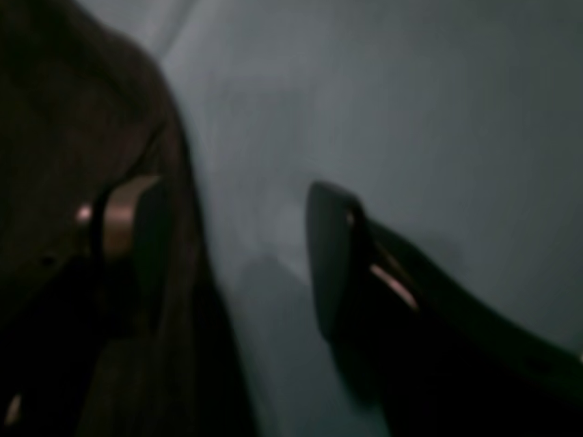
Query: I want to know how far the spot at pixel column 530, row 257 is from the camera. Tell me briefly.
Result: It's about 10.6 centimetres away.
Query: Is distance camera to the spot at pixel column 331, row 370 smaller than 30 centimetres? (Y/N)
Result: Y
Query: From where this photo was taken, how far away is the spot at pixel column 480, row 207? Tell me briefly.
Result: 11.1 centimetres, roughly.
